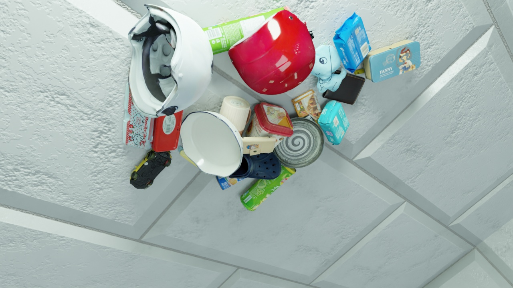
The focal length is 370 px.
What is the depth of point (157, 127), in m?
0.963
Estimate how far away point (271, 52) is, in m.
0.843
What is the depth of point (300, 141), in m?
1.183
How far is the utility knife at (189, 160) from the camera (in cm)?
115.2
